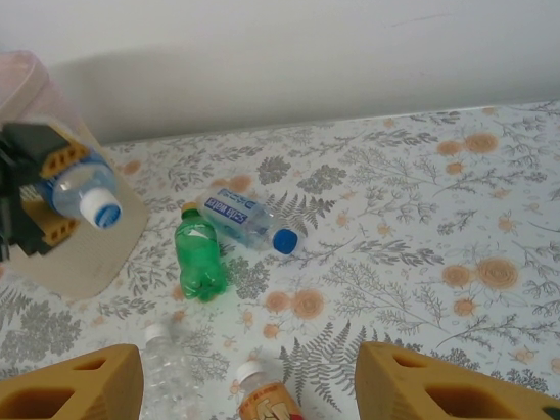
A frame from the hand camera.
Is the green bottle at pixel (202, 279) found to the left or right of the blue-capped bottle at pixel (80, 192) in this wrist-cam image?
right
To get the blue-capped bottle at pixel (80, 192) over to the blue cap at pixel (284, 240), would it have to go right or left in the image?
right
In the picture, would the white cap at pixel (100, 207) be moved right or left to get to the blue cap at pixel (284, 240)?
right
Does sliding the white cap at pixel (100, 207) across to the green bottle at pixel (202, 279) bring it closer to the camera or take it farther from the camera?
farther
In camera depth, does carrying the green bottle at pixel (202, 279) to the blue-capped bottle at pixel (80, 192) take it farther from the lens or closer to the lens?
closer
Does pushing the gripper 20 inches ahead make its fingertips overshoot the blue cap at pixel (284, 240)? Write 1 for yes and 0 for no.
1
